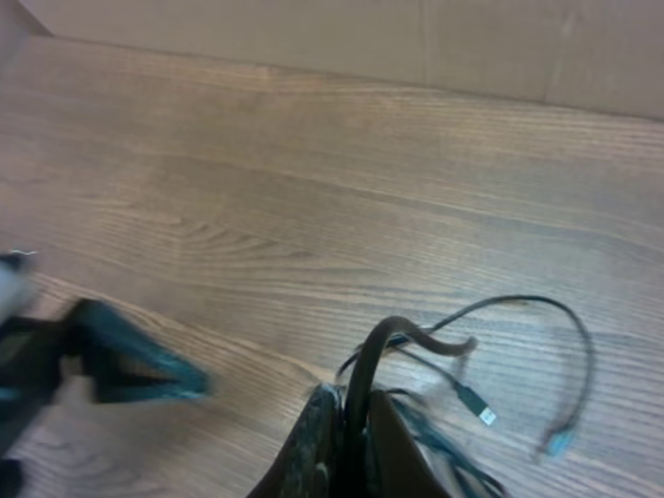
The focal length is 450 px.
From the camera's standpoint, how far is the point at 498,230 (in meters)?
0.482

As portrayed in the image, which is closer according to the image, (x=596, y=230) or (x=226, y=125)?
(x=596, y=230)

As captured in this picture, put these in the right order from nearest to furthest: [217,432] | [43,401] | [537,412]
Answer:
[43,401] → [537,412] → [217,432]

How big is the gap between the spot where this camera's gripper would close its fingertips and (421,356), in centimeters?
37.8

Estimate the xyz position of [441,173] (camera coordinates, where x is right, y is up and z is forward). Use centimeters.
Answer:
(13.1, 8.9, 52.4)

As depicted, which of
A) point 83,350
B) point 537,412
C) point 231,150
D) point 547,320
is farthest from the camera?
point 231,150

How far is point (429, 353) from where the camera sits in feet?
1.492

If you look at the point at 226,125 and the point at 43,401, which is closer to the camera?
the point at 43,401

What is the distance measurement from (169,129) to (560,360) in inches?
22.96

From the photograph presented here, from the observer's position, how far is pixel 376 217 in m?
0.524

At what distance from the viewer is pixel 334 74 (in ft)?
2.034

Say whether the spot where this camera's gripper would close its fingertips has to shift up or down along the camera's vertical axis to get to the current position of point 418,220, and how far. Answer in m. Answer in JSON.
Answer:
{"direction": "up", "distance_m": 0.067}

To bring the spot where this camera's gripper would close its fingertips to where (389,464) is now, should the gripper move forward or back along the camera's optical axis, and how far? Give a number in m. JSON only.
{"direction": "back", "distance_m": 0.032}

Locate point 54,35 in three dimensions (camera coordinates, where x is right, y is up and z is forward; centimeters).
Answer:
(-47.7, 36.9, 80.1)

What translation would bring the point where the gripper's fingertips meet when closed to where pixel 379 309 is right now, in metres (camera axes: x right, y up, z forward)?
(0.046, -0.031, 0.390)

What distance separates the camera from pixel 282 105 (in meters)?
0.621

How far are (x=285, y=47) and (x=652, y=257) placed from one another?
510mm

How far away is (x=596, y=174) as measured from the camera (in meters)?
0.476

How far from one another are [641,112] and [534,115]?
4.52 inches

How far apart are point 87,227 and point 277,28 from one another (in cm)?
36.7

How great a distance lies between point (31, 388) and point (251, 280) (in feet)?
1.094

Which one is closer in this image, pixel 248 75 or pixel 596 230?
pixel 596 230

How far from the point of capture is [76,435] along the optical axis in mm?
520

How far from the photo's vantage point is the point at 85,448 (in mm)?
511

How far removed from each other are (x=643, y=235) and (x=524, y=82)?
217mm

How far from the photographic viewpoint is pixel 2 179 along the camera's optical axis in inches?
27.66

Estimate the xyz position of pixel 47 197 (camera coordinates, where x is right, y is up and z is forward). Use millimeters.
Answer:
(-405, 74, 666)
